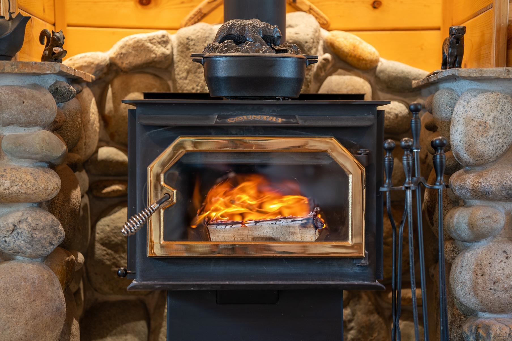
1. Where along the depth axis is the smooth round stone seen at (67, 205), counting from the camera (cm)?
225.1 centimeters
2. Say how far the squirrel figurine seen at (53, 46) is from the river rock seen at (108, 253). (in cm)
64.3 centimeters
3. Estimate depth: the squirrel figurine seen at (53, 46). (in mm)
2239 millimeters
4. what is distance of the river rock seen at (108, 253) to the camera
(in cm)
249.3 centimeters
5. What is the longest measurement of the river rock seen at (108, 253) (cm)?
25.9 centimeters
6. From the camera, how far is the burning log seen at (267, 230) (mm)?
2084 millimeters
